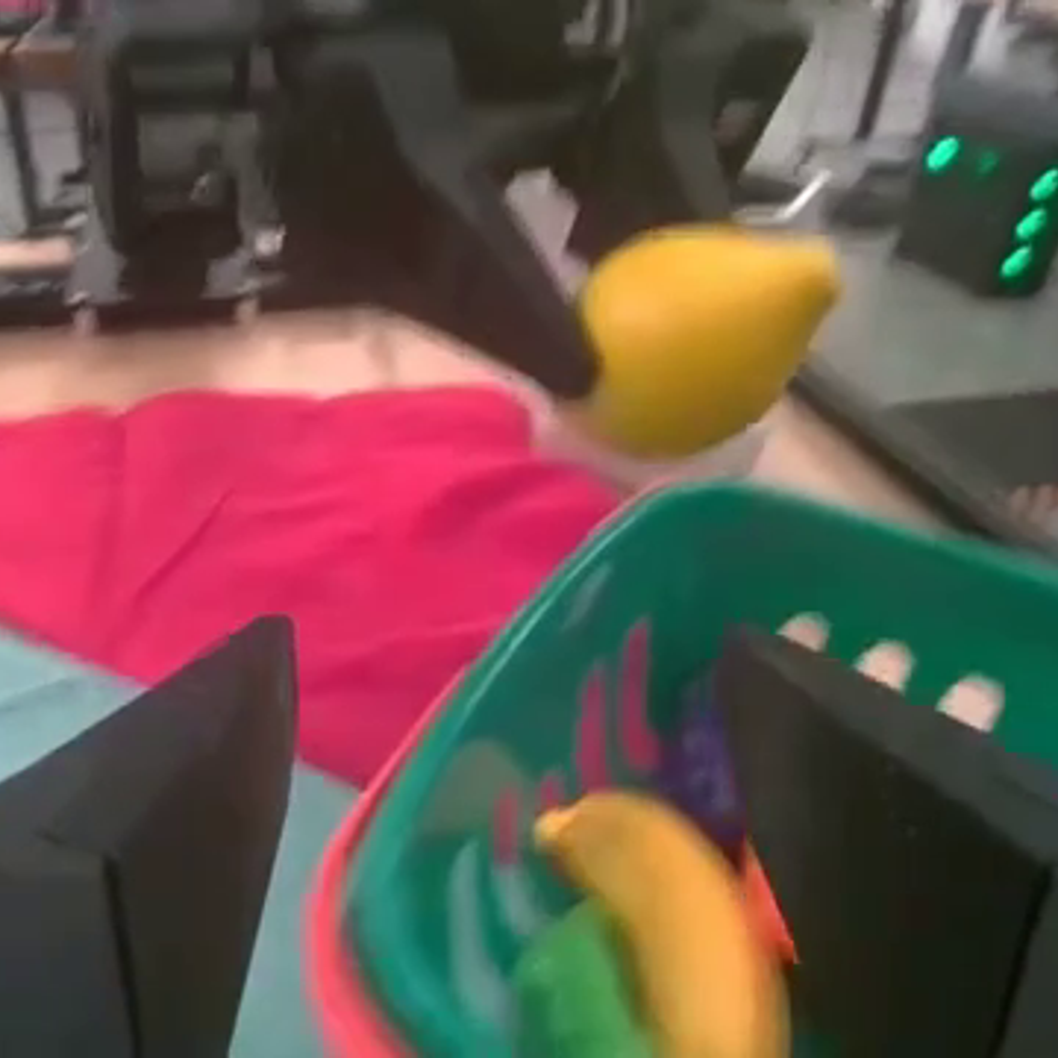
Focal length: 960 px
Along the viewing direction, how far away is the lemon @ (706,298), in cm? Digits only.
17.5
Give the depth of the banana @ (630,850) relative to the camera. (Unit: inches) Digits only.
10.4
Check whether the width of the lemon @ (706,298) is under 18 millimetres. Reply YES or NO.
NO.
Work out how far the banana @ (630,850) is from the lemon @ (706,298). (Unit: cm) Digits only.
15.9
